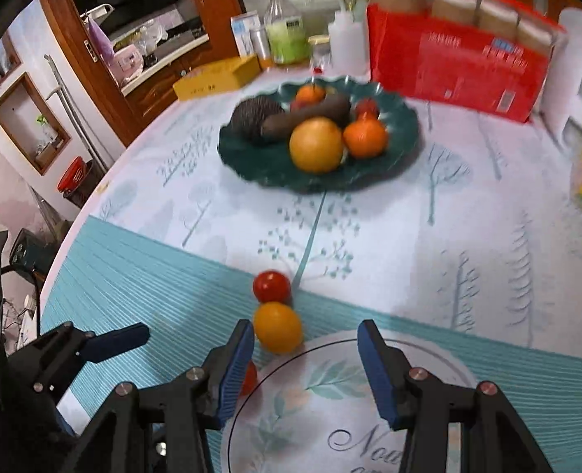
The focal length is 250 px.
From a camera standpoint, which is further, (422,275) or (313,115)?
(313,115)

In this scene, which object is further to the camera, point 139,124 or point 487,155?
point 139,124

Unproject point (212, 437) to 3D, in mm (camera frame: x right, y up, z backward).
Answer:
(-63, -148, -137)

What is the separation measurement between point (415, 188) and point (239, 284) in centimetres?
18.4

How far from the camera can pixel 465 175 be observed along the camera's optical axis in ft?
0.702

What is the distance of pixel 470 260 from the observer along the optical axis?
168 mm

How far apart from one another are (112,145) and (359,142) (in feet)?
4.683

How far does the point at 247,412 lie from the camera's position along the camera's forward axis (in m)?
0.145

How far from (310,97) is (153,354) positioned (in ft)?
1.112

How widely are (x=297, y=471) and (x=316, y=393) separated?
6.3cm

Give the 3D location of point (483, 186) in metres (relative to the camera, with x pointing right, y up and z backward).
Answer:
(0.199, 0.058, -0.202)

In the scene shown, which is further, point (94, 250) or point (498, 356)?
point (94, 250)

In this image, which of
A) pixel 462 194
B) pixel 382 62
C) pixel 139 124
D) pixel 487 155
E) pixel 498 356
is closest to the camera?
pixel 498 356

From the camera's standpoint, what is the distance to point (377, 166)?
0.217m

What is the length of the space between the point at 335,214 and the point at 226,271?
106 mm

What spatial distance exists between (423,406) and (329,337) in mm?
113

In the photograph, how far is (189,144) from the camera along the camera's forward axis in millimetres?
347

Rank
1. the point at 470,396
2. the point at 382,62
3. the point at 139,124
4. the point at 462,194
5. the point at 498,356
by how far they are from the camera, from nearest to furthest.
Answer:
1. the point at 470,396
2. the point at 498,356
3. the point at 462,194
4. the point at 382,62
5. the point at 139,124

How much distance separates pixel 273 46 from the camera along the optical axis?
1.289 ft

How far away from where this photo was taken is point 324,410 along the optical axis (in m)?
0.137

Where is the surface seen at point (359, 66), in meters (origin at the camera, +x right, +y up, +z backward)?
(0.116, 0.309, -0.366)

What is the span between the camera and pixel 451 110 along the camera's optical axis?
11.04 inches

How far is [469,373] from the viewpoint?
12.4 centimetres
